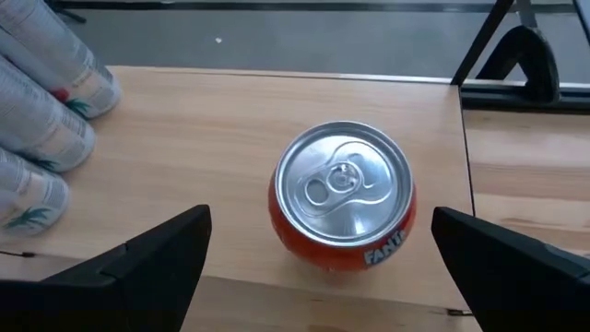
### how much further forward from the jaw tips to the red canned beverage
No need to be exact.
45 mm

### Test item: indicate whether the red canned beverage is located left or right of the gripper.
right

